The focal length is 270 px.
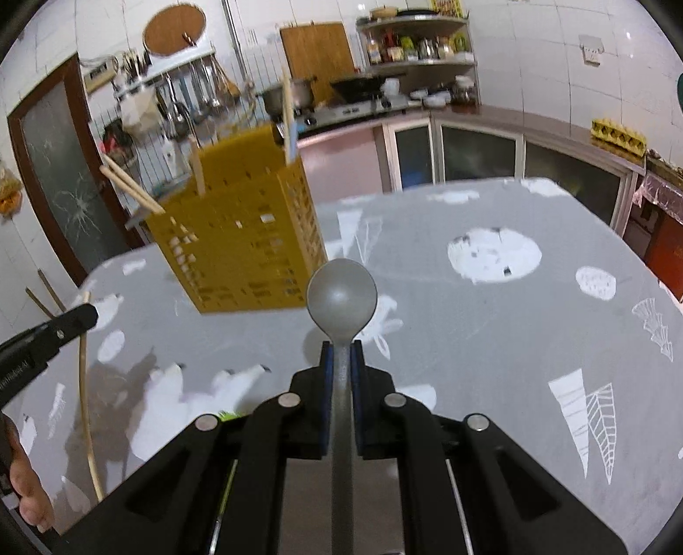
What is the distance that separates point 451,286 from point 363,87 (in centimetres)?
134.5

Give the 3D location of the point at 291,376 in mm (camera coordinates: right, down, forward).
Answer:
(-40, 79, 202)

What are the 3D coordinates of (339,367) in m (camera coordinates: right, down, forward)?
(-0.001, 0.040, 0.117)

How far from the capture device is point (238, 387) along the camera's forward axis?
200 millimetres

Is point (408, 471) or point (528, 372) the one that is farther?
point (528, 372)

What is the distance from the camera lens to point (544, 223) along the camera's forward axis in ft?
0.917

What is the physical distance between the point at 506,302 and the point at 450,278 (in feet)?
0.200

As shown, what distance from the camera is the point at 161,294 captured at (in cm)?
33.2

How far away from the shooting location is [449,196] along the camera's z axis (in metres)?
0.362

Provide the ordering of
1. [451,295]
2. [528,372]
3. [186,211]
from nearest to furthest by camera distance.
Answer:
[528,372] → [186,211] → [451,295]

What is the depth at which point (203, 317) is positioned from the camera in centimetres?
27.9

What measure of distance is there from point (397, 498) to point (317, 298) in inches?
5.18

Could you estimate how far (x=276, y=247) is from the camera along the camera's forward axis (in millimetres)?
221

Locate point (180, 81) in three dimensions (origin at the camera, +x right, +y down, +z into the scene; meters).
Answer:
(-0.855, -1.045, 0.957)

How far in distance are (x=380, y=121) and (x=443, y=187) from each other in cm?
93.2

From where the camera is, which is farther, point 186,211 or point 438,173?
point 438,173

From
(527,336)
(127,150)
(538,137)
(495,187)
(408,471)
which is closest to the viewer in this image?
(408,471)

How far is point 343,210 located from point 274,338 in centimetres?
22.2

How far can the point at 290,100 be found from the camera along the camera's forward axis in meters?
0.208

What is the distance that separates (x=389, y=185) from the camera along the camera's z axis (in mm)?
1346

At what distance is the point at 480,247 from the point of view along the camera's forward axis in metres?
0.271

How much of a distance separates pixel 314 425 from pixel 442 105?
1.709 meters

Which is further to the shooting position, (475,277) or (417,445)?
(475,277)
